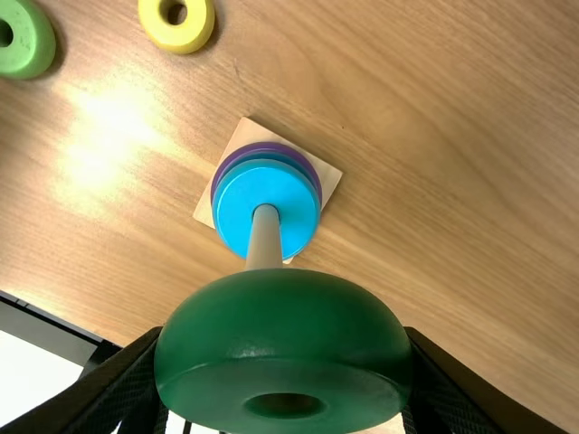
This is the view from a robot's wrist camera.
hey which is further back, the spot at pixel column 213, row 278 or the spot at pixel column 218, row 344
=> The spot at pixel column 213, row 278 is further.
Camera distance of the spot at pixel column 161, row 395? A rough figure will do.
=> 0.08 metres from the camera.
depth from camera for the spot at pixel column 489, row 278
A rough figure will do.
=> Roughly 0.31 metres from the viewpoint.
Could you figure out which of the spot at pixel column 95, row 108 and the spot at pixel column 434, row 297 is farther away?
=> the spot at pixel column 434, row 297
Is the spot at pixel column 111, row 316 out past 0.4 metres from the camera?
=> No.
